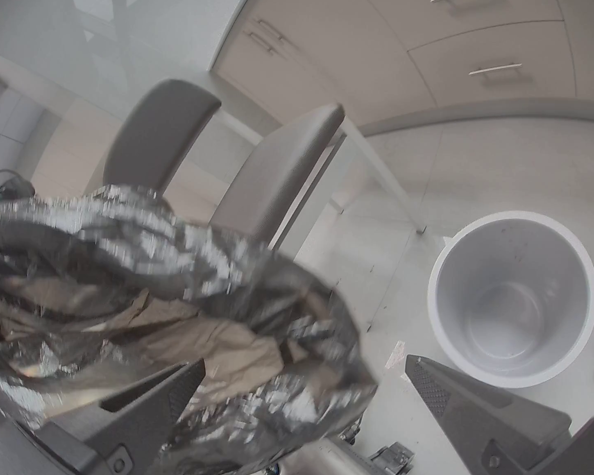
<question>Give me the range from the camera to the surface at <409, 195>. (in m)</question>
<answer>0.668 m</answer>
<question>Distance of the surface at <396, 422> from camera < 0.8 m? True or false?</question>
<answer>true</answer>
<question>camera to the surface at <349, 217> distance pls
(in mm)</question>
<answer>836 mm</answer>
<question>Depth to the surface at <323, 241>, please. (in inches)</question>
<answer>34.8 in</answer>
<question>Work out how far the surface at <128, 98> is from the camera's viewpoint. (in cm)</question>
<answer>72.2 cm</answer>
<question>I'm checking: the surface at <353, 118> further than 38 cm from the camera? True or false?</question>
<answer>true</answer>
